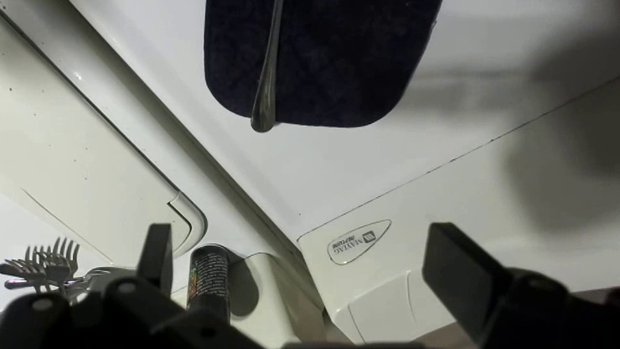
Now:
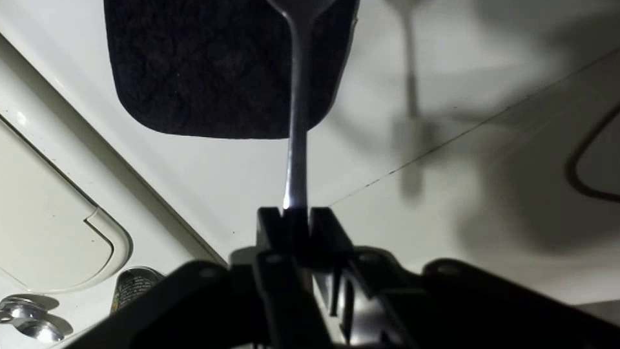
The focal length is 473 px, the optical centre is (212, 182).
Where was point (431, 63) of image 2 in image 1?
[498, 59]
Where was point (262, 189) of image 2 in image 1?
[329, 174]
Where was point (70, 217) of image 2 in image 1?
[155, 200]
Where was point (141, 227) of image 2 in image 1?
[216, 210]
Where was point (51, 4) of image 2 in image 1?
[152, 14]
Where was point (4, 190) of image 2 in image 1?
[99, 177]
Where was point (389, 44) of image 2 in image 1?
[460, 43]
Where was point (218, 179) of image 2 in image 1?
[289, 166]
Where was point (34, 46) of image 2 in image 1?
[134, 51]
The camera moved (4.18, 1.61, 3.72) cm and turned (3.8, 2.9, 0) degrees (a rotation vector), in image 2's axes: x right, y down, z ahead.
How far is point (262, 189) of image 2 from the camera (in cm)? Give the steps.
Match in image 1: (329, 174)
Lens distortion: small
Without the rotation = (329, 174) rotated by (-3.8, -2.9, 0) degrees = (304, 205)
Parallax in x = 304 - 262 = 42 px
Pixels from centre = 304 - 212 = 92 px
Depth = (focal length * move right - pixels from centre * move ahead) / parallax = (473 * 4.18 - 92 * 3.72) / 42 = (1977.14 - 342.24) / 42 = 1634.9 / 42 = 38.9 cm
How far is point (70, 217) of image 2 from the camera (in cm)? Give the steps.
Match in image 1: (155, 200)
Lens distortion: small
Without the rotation = (155, 200) rotated by (-3.8, -2.9, 0) degrees = (130, 232)
Parallax in x = 130 - 70 = 60 px
Pixels from centre = 130 - 212 = -82 px
Depth = (focal length * move right - pixels from centre * move ahead) / parallax = (473 * 4.18 - (-82) * 3.72) / 60 = (1977.14 - (-305.04)) / 60 = 2282.18 / 60 = 38.0 cm
